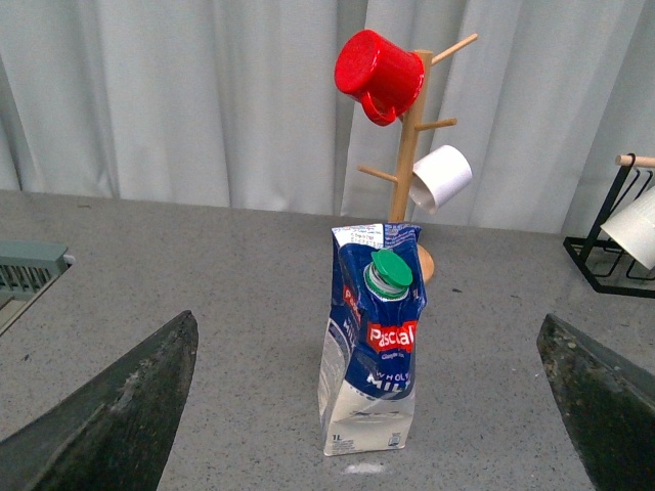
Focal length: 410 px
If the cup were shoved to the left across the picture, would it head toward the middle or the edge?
the middle

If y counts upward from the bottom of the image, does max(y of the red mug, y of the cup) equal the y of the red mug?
yes

